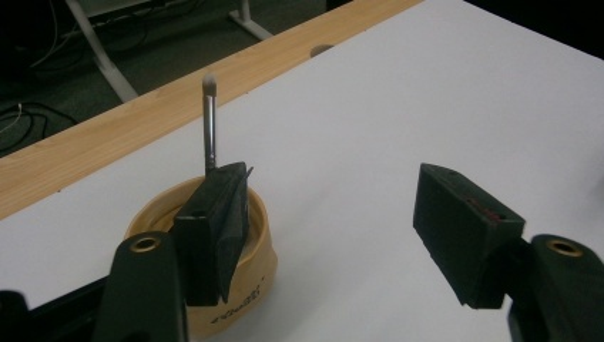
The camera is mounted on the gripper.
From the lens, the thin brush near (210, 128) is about 174 mm away.
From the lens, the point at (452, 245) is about 81 mm away.
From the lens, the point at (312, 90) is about 352 mm away.
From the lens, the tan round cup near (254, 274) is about 172 mm away.
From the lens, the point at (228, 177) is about 89 mm away.
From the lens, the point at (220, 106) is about 364 mm away.
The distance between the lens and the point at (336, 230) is 251 mm.
